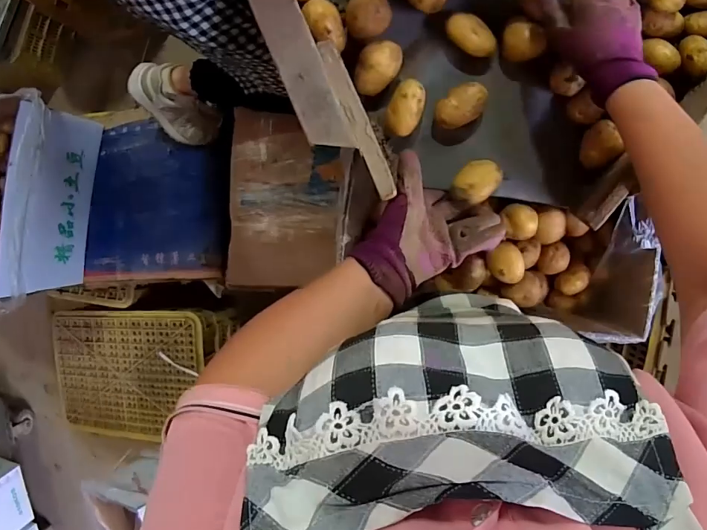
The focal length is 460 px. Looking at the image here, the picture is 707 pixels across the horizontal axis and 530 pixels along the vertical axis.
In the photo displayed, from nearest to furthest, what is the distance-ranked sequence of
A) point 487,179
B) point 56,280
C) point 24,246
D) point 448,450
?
point 448,450
point 487,179
point 24,246
point 56,280

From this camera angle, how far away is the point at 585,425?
193 millimetres

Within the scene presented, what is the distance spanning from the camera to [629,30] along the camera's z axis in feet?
1.025

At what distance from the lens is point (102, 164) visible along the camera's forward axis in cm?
97.3

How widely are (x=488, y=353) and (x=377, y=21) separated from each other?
349 mm

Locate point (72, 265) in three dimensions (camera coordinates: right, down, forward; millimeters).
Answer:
(-676, -23, 961)

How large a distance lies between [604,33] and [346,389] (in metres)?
0.353

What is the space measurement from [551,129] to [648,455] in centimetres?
39.9

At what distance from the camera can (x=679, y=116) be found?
278 millimetres

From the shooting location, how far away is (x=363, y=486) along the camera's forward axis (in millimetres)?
184

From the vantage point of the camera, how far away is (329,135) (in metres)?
0.375

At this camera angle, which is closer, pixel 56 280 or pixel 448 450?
pixel 448 450

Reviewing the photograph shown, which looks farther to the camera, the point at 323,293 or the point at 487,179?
the point at 487,179

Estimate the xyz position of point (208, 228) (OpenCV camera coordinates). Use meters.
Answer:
(-0.306, -0.082, 0.942)

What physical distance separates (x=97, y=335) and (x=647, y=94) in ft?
4.247

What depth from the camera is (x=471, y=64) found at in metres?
0.456

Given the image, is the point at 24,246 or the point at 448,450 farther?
the point at 24,246

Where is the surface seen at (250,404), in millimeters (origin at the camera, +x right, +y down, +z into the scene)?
(-71, 92, 296)

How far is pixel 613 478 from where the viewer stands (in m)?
0.169

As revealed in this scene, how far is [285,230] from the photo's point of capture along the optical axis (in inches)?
34.99

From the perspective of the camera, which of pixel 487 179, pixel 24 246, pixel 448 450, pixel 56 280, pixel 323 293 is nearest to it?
pixel 448 450

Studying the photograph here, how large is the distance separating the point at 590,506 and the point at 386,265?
27.0 centimetres

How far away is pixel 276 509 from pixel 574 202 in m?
0.453
